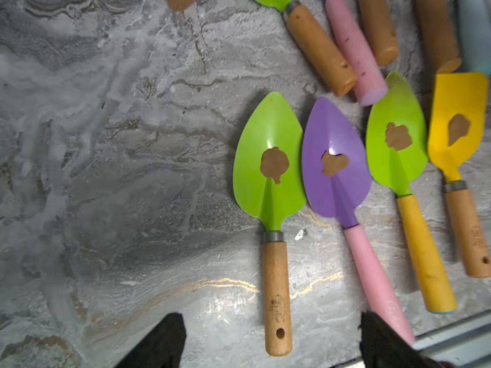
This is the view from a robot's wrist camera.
<question>Sweeping the green-bladed hand trowel @ column 269, row 194 away from the lime-green hand trowel @ column 396, row 136 means moving it which way in the image, left or right?</question>
<answer>Left</answer>
<question>Looking from the camera, where would a wedge on the lime-green hand trowel @ column 396, row 136 stop it from drifting sideways into the green-bladed hand trowel @ column 269, row 194, right or left?</question>
<answer>Left</answer>
